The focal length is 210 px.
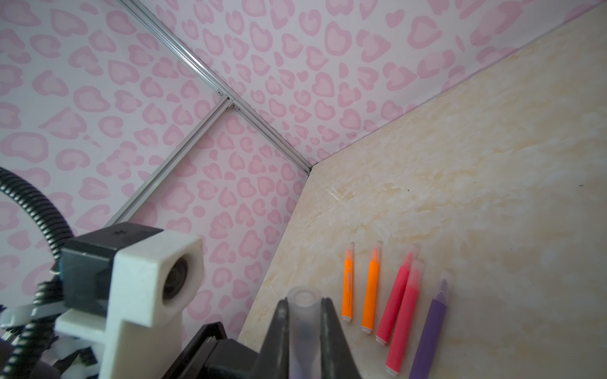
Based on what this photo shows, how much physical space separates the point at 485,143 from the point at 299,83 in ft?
1.648

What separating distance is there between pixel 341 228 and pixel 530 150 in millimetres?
324

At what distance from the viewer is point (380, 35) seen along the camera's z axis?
0.495 metres

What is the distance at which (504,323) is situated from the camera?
8.23 inches

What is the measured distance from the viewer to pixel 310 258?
51.5cm

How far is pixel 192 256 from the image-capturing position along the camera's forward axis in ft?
0.354

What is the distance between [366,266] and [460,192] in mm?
183

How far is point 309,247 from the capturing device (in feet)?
1.794

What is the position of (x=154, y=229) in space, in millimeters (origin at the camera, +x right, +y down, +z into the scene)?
(-76, 19, 109)

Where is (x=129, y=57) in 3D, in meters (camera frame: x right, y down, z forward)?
(-0.522, -0.371, 0.638)

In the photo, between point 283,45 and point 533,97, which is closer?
point 533,97

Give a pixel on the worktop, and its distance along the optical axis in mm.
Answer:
[494,164], 307 mm

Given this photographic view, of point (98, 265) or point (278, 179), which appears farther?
point (278, 179)

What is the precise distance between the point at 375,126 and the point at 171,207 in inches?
25.60

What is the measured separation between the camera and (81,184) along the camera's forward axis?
0.518m

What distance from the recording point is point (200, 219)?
656 millimetres

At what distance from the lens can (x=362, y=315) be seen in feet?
1.078

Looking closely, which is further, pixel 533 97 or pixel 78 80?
pixel 78 80
